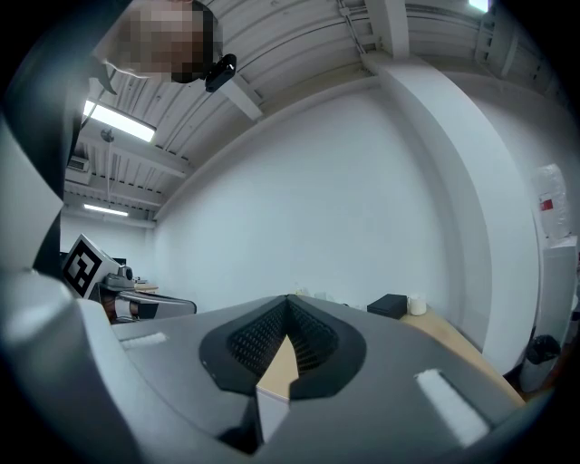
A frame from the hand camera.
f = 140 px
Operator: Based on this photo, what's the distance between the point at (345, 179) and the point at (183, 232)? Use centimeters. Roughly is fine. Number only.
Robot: 231
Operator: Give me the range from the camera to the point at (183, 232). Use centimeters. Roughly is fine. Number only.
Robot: 184
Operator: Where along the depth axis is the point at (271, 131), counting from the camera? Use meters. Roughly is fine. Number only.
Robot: 1.28
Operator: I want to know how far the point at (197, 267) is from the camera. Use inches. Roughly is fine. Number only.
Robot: 62
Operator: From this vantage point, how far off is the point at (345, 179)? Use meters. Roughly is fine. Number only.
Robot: 0.92
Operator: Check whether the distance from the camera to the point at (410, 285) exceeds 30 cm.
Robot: yes
